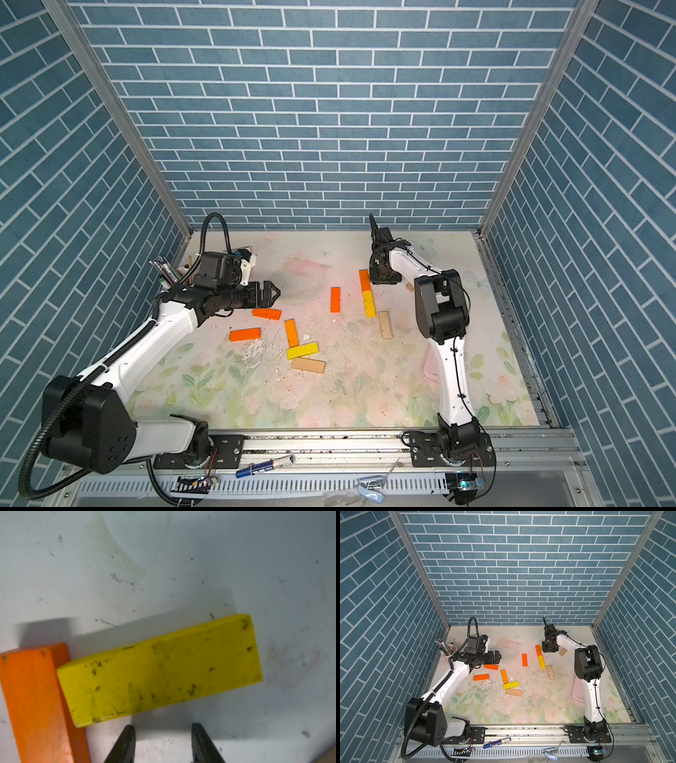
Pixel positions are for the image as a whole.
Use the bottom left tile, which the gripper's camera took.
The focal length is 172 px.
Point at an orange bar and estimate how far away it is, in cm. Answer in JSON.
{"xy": [36, 713], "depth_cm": 8.4}
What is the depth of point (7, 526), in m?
0.09
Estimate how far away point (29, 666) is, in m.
0.08
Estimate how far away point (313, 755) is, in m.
0.10
